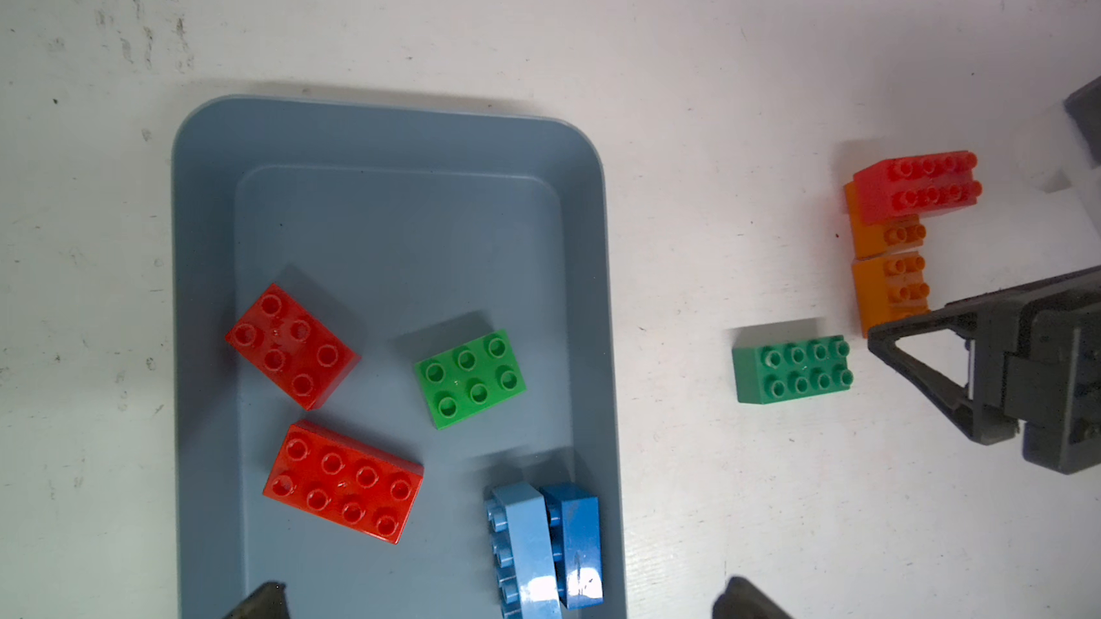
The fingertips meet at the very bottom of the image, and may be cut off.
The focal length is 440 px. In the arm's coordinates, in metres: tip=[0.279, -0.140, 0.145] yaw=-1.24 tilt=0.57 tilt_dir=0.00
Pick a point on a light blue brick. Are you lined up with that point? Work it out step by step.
Light blue brick: at (515, 505)
Going straight down, the gripper lands at: (455, 475)
Offset right in the image ≈ 0.025 m
Offset up in the image ≈ -0.007 m
Image right, in the arm's axes = (cos(yaw), sin(yaw)) = (cos(-1.24), sin(-1.24)) = (0.325, -0.946)
Image up, in the arm's axes = (-sin(yaw), cos(yaw)) = (0.946, 0.325)
Move = offset right * image right + offset up * image up = 0.025 * (0.325, -0.946) + (-0.007) * (0.946, 0.325) = (0.002, -0.026) m
Goal = tip + move = (0.279, -0.140) + (0.002, -0.026) = (0.281, -0.166) m
Distance to move = sqrt(0.002^2 + (-0.026)^2) = 0.026 m
Lined up (within 0.02 m)? 0.026 >= 0.02, so no
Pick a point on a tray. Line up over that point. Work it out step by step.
Tray: at (425, 223)
Going straight down, the gripper lands at: (455, 475)
Offset right in the image ≈ -0.016 m
Offset up in the image ≈ 0.125 m
Image right, in the arm's axes = (cos(yaw), sin(yaw)) = (cos(-1.24), sin(-1.24)) = (0.325, -0.946)
Image up, in the arm's axes = (-sin(yaw), cos(yaw)) = (0.946, 0.325)
Move = offset right * image right + offset up * image up = -0.016 * (0.325, -0.946) + 0.125 * (0.946, 0.325) = (0.113, 0.056) m
Goal = tip + move = (0.279, -0.140) + (0.113, 0.056) = (0.392, -0.084) m
Distance to move = sqrt(0.113^2 + 0.056^2) = 0.126 m
Already lined up (within 0.02 m)? 0.126 >= 0.02, so no
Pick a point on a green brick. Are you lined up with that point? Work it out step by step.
Green brick: at (468, 379)
Going straight down, the gripper lands at: (455, 475)
Offset right in the image ≈ 0.005 m
Offset up in the image ≈ 0.047 m
Image right, in the arm's axes = (cos(yaw), sin(yaw)) = (cos(-1.24), sin(-1.24)) = (0.325, -0.946)
Image up, in the arm's axes = (-sin(yaw), cos(yaw)) = (0.946, 0.325)
Move = offset right * image right + offset up * image up = 0.005 * (0.325, -0.946) + 0.047 * (0.946, 0.325) = (0.046, 0.011) m
Goal = tip + move = (0.279, -0.140) + (0.046, 0.011) = (0.325, -0.129) m
Distance to move = sqrt(0.046^2 + 0.011^2) = 0.047 m
Lined up (within 0.02 m)? 0.047 >= 0.02, so no
